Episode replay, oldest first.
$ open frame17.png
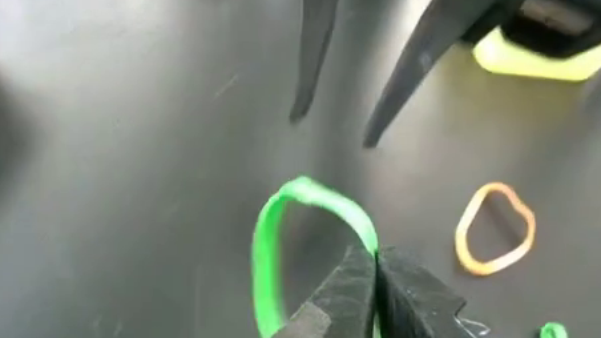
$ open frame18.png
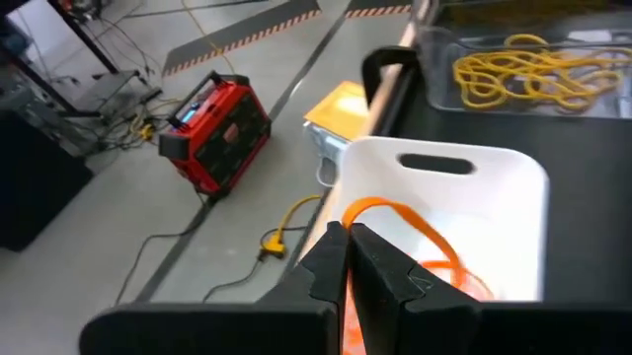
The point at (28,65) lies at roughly 2.31 m from the camera.
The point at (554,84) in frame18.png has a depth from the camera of 0.33 m.
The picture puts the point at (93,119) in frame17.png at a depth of 0.31 m.
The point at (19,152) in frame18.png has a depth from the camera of 1.75 m.
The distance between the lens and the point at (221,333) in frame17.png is 0.24 m.
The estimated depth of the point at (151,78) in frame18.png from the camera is 2.84 m.
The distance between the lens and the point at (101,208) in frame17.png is 0.28 m.
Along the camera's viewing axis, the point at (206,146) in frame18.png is 1.42 m out.
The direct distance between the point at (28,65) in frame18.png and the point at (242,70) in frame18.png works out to 1.54 m.
